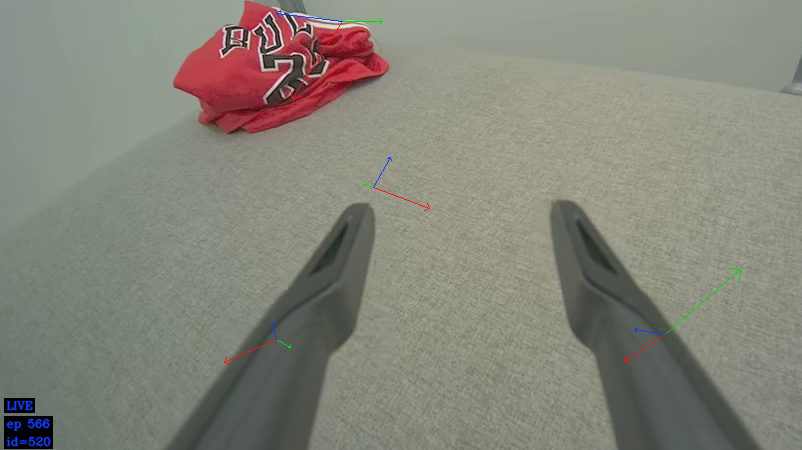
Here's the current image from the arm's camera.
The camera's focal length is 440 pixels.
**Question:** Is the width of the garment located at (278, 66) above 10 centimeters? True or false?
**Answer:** true

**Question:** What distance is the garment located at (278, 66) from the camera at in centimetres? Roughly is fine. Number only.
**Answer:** 40

